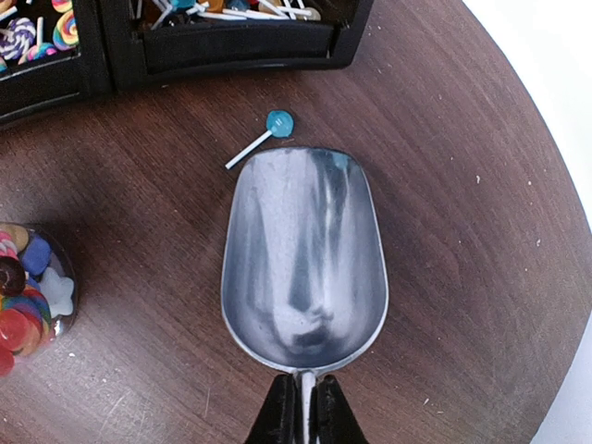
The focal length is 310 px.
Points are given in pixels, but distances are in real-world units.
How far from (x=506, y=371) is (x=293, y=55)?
305mm

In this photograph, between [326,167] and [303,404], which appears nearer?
[303,404]

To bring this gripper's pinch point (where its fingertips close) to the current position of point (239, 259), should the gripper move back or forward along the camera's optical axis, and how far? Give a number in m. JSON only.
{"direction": "forward", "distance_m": 0.022}

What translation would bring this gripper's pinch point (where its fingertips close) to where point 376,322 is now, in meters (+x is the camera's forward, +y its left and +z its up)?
(0.009, -0.024, 0.020)

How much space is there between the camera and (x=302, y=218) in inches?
5.17

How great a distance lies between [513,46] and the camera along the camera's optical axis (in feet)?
0.820

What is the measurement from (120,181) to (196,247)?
5.1 cm

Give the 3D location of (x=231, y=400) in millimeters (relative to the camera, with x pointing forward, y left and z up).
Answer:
(148, 37, -98)

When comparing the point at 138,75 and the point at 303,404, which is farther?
the point at 138,75

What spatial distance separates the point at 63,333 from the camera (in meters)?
0.120

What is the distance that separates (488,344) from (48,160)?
328 millimetres

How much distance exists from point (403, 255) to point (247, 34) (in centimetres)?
15.1

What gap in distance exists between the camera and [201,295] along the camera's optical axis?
14.7 centimetres

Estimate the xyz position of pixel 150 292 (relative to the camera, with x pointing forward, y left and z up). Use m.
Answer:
(0.139, 0.074, -0.036)

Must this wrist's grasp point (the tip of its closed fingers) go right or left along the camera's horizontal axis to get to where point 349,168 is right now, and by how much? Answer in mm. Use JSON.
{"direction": "right", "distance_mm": 20}

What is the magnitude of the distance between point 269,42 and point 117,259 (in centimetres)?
12.6

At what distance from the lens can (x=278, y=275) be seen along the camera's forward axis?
4.73 inches

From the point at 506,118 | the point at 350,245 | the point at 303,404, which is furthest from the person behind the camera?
the point at 506,118

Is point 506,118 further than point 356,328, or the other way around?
point 506,118

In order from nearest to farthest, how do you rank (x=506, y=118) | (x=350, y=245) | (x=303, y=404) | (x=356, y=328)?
(x=303, y=404) < (x=356, y=328) < (x=350, y=245) < (x=506, y=118)

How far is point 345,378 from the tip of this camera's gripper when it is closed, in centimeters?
9.1

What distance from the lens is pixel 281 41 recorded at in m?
0.129

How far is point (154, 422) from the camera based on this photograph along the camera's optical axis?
133 millimetres

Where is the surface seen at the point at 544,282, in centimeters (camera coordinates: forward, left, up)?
(24.8, -24.7, -6.3)

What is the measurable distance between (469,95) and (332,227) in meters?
0.189

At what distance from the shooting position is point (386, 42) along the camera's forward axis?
0.640ft

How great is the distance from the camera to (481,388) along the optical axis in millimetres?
212
